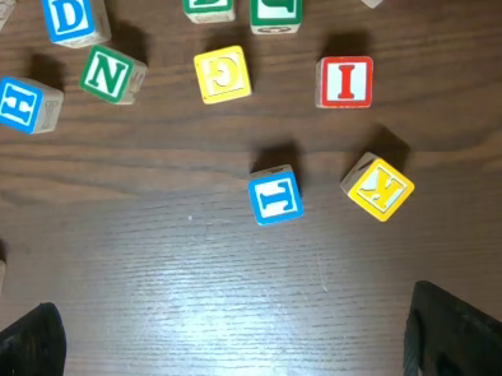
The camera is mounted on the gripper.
Input: Looking at this frame, how far are the fingertips from the yellow block near [222, 74]?
Output: 18.6 cm
Input: Is the cube near [375, 185] on the left or right of the gripper as seen in the photo?
Output: right
Input: How far would the fingers have to move in a straight line to touch the blue block near [273, 189]?
Output: 17.3 cm
Input: The cube near [375, 185]: how far in front of the fingers, along the direction the hand points?
Output: 16.0 cm
